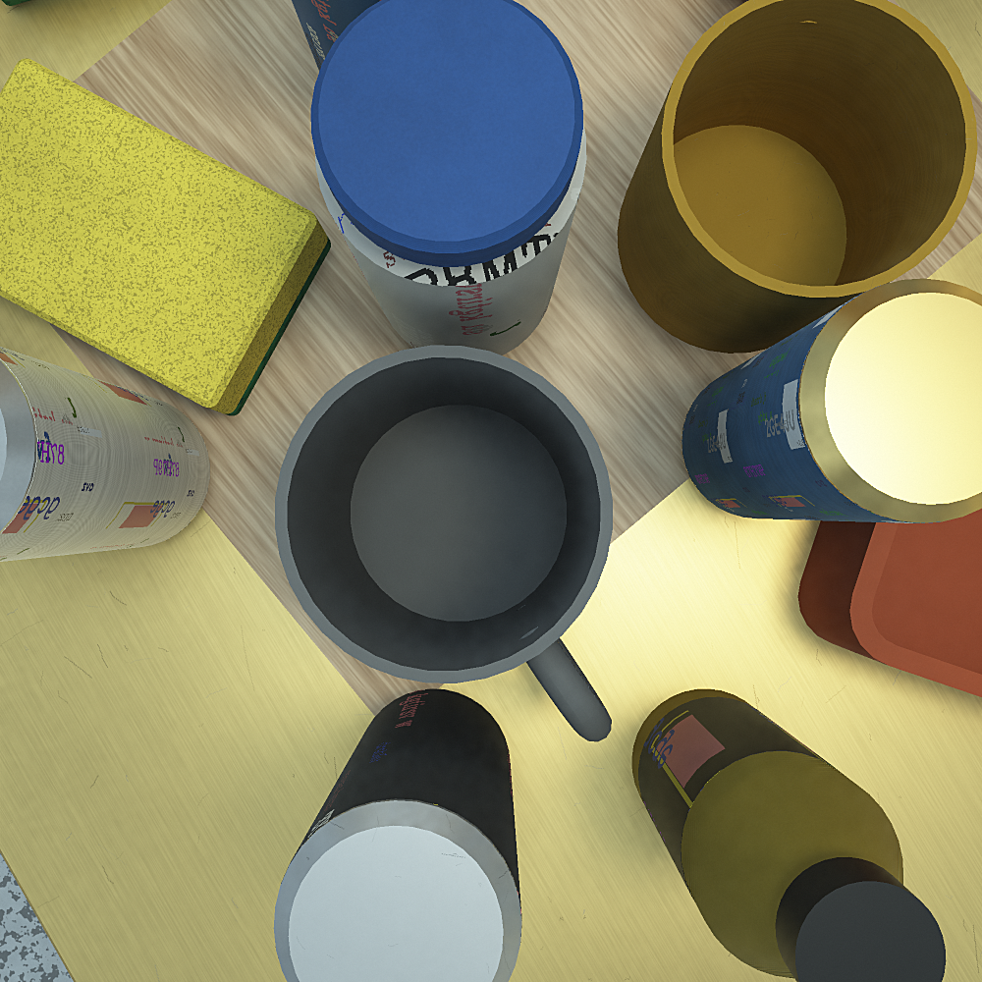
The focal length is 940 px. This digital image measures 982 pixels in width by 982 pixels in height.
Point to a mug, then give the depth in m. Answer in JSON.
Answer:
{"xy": [449, 521], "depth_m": 0.327}

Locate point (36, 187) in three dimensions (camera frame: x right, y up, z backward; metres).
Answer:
(-0.147, 0.099, -0.303)

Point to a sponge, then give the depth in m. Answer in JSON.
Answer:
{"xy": [145, 241], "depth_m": 0.303}

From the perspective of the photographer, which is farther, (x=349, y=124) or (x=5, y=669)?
(x=5, y=669)

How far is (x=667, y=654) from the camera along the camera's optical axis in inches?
13.02

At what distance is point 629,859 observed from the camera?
0.33 meters

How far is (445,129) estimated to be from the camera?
194 millimetres

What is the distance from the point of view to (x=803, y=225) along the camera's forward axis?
330 millimetres

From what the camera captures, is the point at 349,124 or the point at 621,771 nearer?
the point at 349,124

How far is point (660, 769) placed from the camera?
0.28 metres

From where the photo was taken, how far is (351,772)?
242 mm

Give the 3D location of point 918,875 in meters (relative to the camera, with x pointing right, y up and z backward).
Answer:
(0.150, -0.135, -0.329)

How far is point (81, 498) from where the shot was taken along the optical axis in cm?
23.0

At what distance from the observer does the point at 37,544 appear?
0.23 m

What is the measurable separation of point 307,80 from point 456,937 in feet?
0.93

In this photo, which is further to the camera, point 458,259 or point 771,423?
point 771,423

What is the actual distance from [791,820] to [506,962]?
2.84 inches

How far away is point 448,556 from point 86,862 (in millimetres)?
167

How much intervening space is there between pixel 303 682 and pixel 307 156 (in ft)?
0.61
